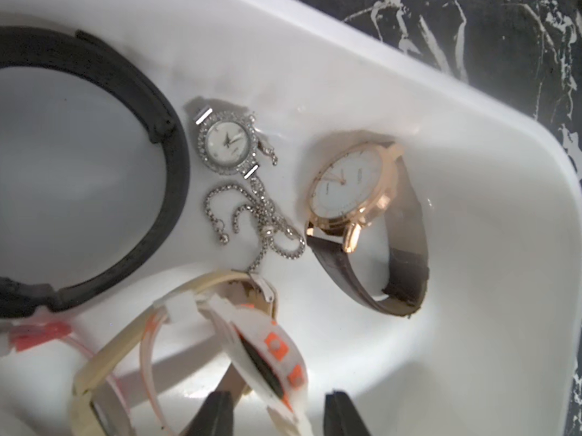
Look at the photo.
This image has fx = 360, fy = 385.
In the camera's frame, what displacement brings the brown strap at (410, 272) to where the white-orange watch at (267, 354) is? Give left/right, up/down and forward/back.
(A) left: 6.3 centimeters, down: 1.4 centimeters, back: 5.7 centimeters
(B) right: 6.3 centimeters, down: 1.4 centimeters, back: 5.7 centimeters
A
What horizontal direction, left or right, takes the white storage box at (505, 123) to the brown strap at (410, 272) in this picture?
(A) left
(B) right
A
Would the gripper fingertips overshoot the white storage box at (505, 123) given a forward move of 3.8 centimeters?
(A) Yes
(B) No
B
